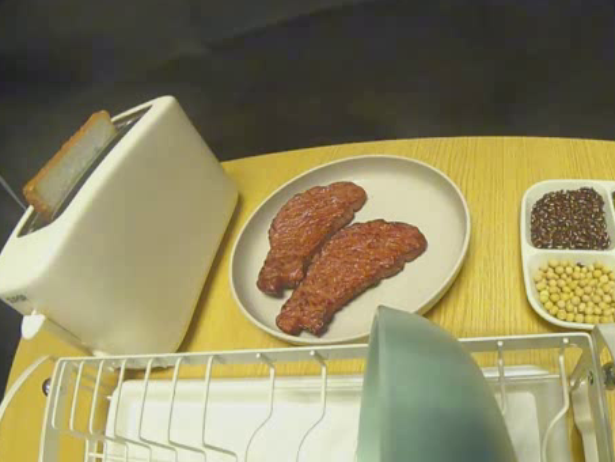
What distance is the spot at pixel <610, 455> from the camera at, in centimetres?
It's 13.3 cm away.

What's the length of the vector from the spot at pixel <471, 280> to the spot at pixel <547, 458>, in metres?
Straight line: 0.163 m.

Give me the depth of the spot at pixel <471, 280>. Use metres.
0.313 m from the camera.

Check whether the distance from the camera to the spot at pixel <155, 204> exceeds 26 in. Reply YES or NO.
NO

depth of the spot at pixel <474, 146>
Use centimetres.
I'd say 43.1 cm.

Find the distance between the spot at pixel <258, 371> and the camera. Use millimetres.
Roughly 313 mm.

